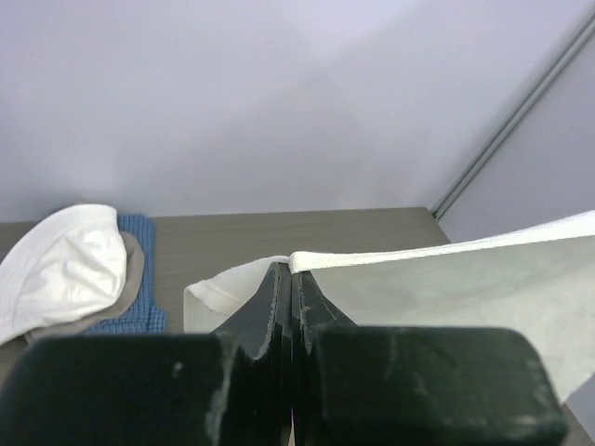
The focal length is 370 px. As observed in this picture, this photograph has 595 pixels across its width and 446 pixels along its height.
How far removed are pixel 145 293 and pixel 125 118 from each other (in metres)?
0.300

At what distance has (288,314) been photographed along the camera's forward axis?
0.298 ft

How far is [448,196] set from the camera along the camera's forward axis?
1098 millimetres

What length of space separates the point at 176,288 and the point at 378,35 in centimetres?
59.1

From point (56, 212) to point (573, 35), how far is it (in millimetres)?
1137

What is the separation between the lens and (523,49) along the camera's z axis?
767 mm

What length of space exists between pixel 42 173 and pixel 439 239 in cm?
94.5

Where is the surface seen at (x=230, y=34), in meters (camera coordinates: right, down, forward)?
(-0.106, -0.295, 0.562)

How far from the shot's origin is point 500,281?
264mm

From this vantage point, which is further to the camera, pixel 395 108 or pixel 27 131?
pixel 395 108

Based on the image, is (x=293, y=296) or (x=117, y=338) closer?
(x=117, y=338)

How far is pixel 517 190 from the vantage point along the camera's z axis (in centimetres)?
91.6

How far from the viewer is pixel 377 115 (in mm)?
780

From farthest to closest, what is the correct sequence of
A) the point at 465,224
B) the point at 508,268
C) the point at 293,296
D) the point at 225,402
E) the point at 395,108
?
1. the point at 465,224
2. the point at 395,108
3. the point at 508,268
4. the point at 293,296
5. the point at 225,402

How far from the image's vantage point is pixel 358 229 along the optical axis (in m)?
0.953

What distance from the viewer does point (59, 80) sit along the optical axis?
534 mm

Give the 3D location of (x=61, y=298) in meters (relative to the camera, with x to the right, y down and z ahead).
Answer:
(-0.369, 0.115, 0.564)

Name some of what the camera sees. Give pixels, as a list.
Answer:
- napkin (446, 288)
